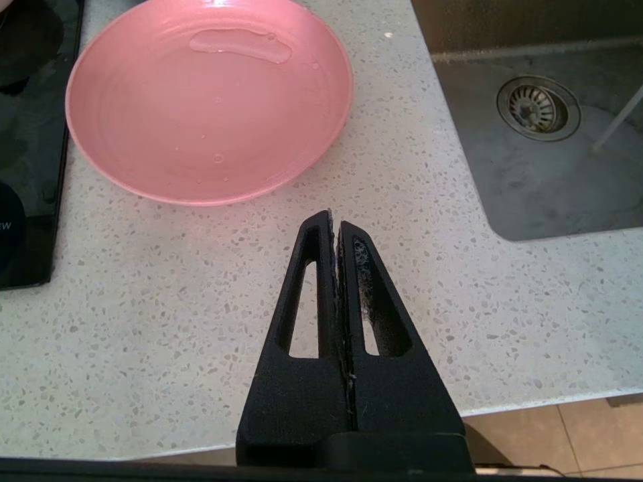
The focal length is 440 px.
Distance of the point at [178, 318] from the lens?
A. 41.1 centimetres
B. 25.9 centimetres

B.

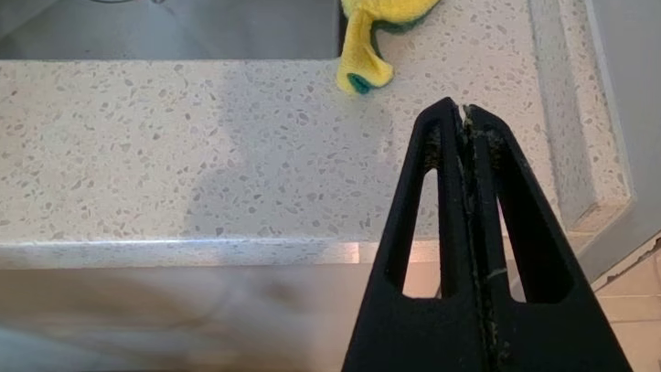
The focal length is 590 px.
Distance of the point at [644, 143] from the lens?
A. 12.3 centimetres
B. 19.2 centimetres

B.

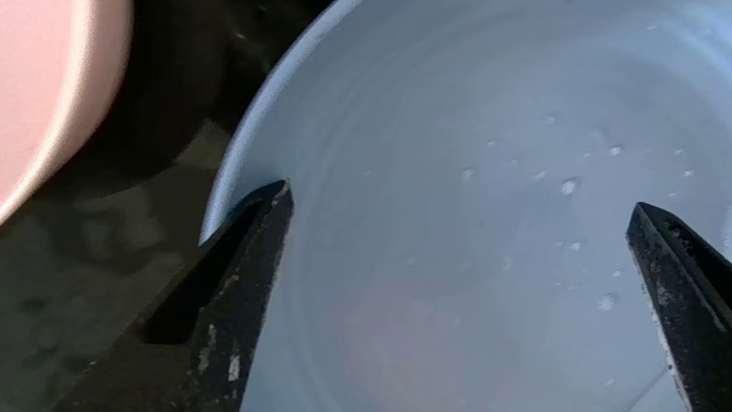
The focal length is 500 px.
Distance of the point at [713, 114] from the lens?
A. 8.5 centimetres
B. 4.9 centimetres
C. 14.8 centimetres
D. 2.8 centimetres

C.

